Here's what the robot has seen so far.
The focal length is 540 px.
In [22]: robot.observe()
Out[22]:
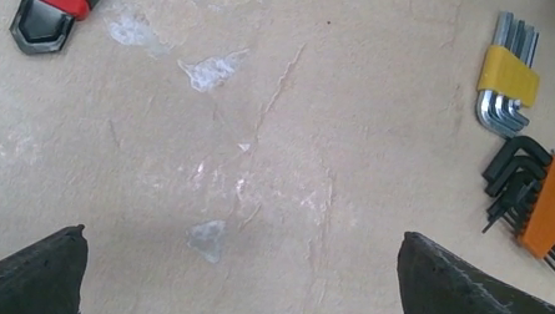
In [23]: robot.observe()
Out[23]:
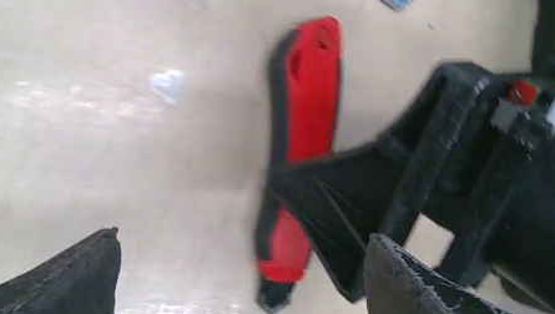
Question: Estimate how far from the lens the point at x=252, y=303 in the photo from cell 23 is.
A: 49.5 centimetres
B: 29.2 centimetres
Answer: B: 29.2 centimetres

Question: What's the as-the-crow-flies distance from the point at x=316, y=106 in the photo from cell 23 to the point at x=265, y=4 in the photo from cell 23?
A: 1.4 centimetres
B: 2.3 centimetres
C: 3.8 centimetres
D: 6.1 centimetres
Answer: D: 6.1 centimetres

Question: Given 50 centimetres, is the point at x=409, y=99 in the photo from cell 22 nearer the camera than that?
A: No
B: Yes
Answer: B: Yes

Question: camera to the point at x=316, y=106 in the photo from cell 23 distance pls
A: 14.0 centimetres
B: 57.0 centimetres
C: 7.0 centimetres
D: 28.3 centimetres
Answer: D: 28.3 centimetres

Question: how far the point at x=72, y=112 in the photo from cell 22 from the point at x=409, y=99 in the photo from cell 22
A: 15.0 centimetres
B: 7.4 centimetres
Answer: A: 15.0 centimetres

